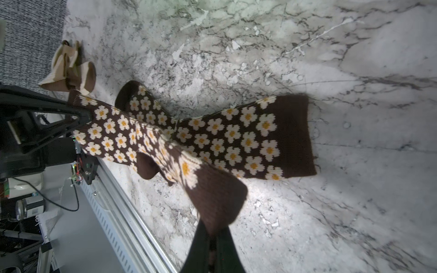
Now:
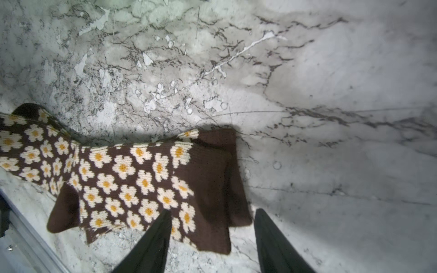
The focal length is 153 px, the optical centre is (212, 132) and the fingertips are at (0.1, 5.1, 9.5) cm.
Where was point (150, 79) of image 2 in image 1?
[236, 60]
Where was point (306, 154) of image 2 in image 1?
[376, 115]
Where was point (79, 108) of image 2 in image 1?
[171, 84]
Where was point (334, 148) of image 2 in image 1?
[405, 110]
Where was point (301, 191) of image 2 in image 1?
[369, 147]
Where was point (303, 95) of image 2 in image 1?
[377, 66]
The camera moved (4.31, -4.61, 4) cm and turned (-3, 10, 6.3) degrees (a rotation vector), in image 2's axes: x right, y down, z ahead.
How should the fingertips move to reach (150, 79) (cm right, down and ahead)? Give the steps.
Same point in image 1: (236, 60)
Lens distortion: small
Corrected for the turn = (236, 60) rotated by (3, -10, -6.3) degrees = (201, 50)
Shift in x = 201 - 150 = 51 px
Pixels from centre = 201 - 212 = -11 px
Depth = (focal length · move right - pixels from centre · move ahead) / shift = (153 · 4.31 - (-11) · 4) / 51 = (659.43 - (-44)) / 51 = 703.43 / 51 = 13.8 cm
Right of the camera ≈ -5.6 cm
Down from the camera ≈ -4.4 cm
From the fingertips = (right, down, depth) - fingertips = (-5.6, -4.4, 13.8) - (0.1, 5.1, 9.5) = (-5.7, -9.5, 4.3) cm
If I closed now, would that point be between the fingertips? no
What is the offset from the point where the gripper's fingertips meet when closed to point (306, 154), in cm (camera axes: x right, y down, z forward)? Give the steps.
Same point in image 1: (376, 115)
Lens distortion: small
Corrected for the turn = (376, 115) rotated by (3, -10, -6.3) degrees = (326, 96)
Shift in y = 96 - 154 = -58 px
Pixels from centre = 96 - 132 = -36 px
Depth = (focal length · move down - pixels from centre · move ahead) / shift = (153 · (-4.61) - (-36) · 4) / (-58) = (-705.33 - (-144)) / (-58) = -561.33 / (-58) = 9.7 cm
Right of the camera = (x - centre x) · depth / focal length = (306 - 212) · 9.7 / 153 = 6.0 cm
Down from the camera = (y - centre y) · depth / focal length = (154 - 132) · 9.7 / 153 = 1.4 cm
From the fingertips = (right, down, depth) - fingertips = (6.0, 1.4, 9.7) - (0.1, 5.1, 9.5) = (5.9, -3.7, 0.2) cm
If I closed now, would that point be between the fingertips? no
